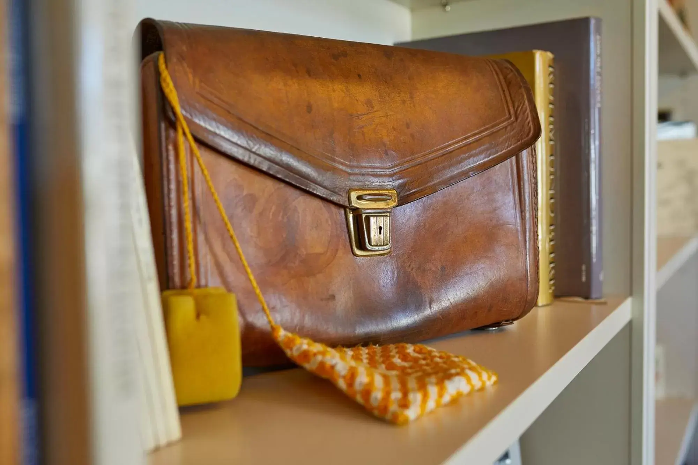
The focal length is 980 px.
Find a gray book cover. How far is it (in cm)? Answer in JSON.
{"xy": [566, 137], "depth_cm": 109.0}
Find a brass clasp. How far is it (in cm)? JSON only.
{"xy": [370, 220], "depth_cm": 76.9}
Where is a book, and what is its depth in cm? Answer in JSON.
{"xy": [150, 328], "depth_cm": 59.8}
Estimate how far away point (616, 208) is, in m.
1.123
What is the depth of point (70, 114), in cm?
45.2
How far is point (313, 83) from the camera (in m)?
0.763
